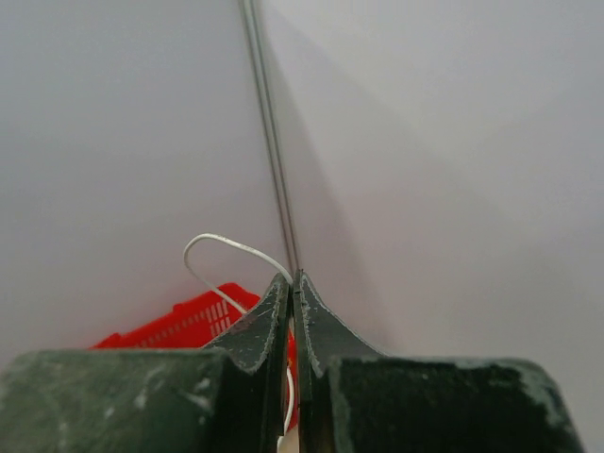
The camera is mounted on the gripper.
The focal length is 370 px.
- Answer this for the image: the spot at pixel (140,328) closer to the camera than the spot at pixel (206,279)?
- yep
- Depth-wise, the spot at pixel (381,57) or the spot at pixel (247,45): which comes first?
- the spot at pixel (381,57)
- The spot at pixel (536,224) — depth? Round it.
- approximately 60 cm
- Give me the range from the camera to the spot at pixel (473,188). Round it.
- approximately 66 cm
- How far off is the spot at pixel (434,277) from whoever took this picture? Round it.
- approximately 79 cm
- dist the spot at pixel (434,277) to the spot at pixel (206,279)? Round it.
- approximately 55 cm
